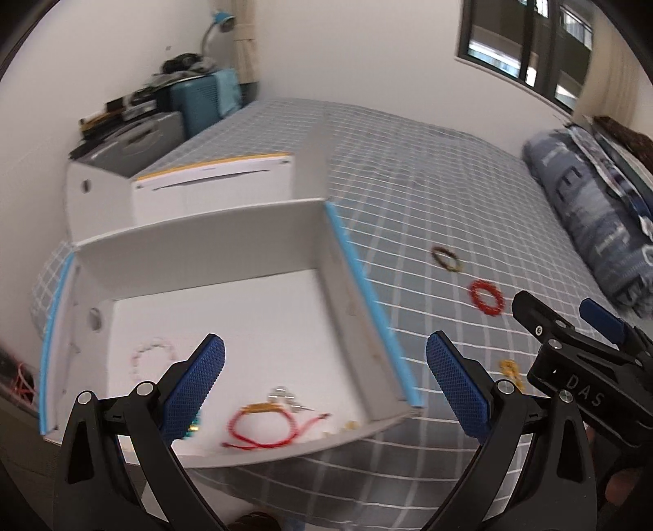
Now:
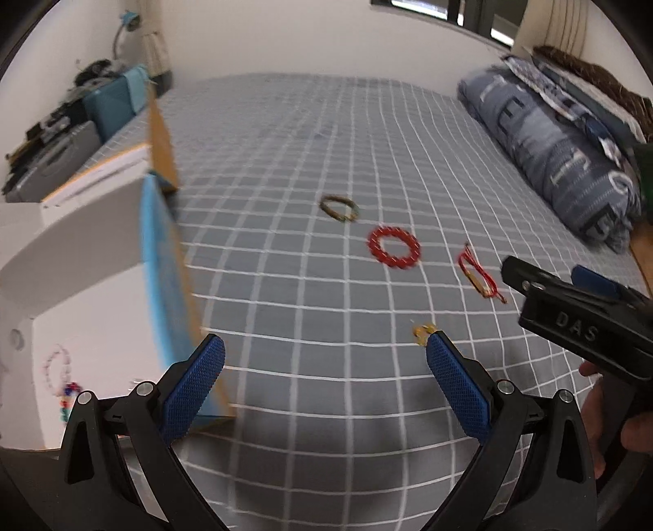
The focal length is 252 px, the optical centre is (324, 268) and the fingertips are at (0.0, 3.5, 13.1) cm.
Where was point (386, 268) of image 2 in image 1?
[483, 314]
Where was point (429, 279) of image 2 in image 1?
[510, 326]
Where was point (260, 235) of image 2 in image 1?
[390, 271]
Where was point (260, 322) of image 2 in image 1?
[400, 345]
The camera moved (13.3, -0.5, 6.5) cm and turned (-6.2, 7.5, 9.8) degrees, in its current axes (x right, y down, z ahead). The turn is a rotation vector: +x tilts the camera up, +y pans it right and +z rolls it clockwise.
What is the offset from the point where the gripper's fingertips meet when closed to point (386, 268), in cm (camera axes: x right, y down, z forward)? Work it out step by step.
Match in image 1: (483, 314)
Lens distortion: too large to triangulate
Depth ≈ 30.1 cm
Right of the camera ≈ 7.6 cm
Down from the camera ≈ 0.0 cm
Offset = (right, down, depth) − fingertips = (7.6, 0.0, 30.1) − (0.0, 3.5, 13.1) = (7.6, -3.5, 17.0) cm
Between the fingers? no
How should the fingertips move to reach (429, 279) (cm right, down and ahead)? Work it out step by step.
Match in image 1: (510, 326)
Lens distortion: too large to triangulate
Depth ≈ 29.3 cm
Right of the camera ≈ 13.0 cm
Down from the camera ≈ 1.4 cm
Offset = (right, down, depth) − fingertips = (13.0, 1.4, 29.3) − (0.0, 3.5, 13.1) = (13.0, -2.1, 16.2) cm
Between the fingers? no
